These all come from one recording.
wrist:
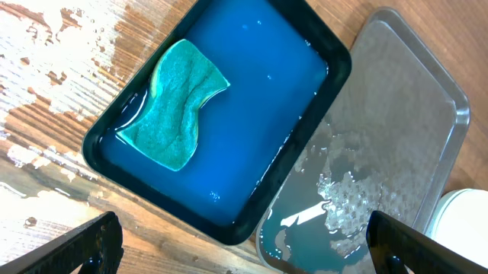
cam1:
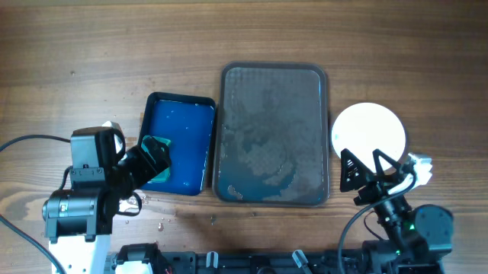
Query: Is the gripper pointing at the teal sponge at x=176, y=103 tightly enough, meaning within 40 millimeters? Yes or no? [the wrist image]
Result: No.
